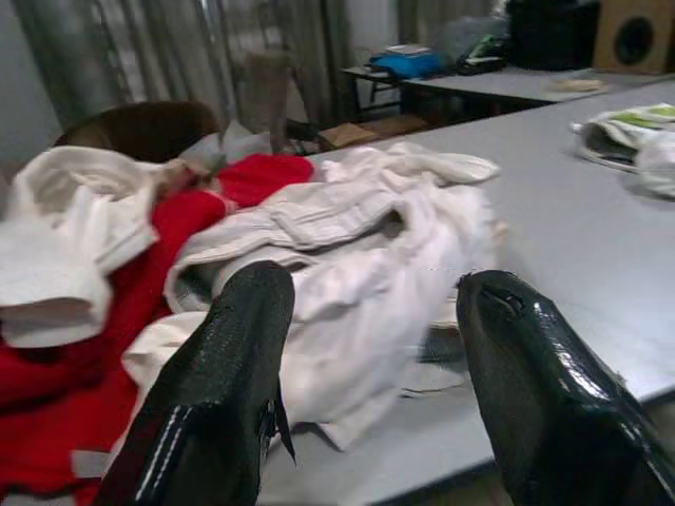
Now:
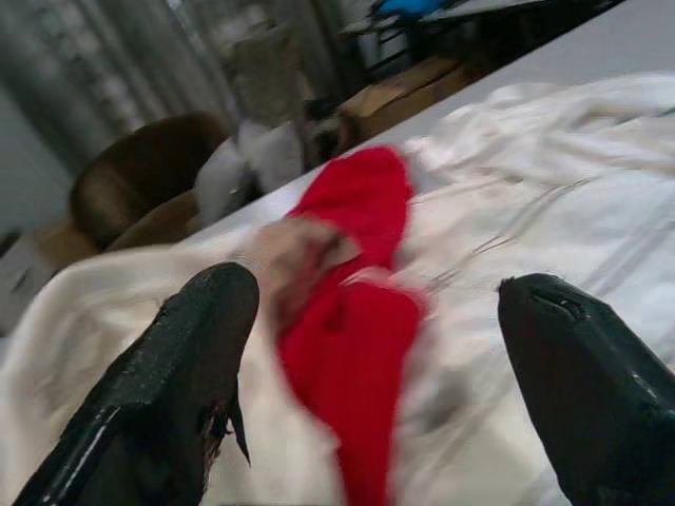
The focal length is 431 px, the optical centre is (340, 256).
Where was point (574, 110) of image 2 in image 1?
[411, 162]
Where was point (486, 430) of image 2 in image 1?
[217, 249]
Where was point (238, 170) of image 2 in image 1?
[214, 160]
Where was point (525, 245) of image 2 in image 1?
[299, 204]
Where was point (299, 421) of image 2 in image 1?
[141, 227]
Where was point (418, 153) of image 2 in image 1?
[327, 170]
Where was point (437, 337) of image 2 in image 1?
[224, 222]
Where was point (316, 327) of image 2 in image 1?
[170, 204]
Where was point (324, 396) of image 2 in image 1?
[158, 227]
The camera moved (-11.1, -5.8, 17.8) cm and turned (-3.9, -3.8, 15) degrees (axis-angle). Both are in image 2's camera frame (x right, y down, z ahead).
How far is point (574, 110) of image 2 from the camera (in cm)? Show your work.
Same point in image 1: (411, 162)
Lens distortion: small
With the camera's turn undone = (411, 162) rotated by (3.9, 3.8, -15) degrees = (410, 110)
Parallax in x = 410 - 574 = -164 px
Pixels from centre = 410 - 340 = 70 px
Depth = (focal length * move right - pixels from centre * move ahead) / parallax = (431 * (-11.1) - 70 * 17.8) / (-164) = (-4784.1 - 1246) / (-164) = -6030.1 / (-164) = 36.8 cm
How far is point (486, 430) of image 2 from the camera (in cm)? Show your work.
Same point in image 1: (217, 249)
Lens distortion: small
With the camera's turn undone = (217, 249) rotated by (3.9, 3.8, -15) degrees = (246, 248)
Parallax in x = 246 - 486 = -240 px
Pixels from centre = 246 - 340 = -94 px
Depth = (focal length * move right - pixels from centre * move ahead) / parallax = (431 * (-11.1) - (-94) * 17.8) / (-240) = (-4784.1 - (-1673.2)) / (-240) = -3110.9 / (-240) = 13.0 cm
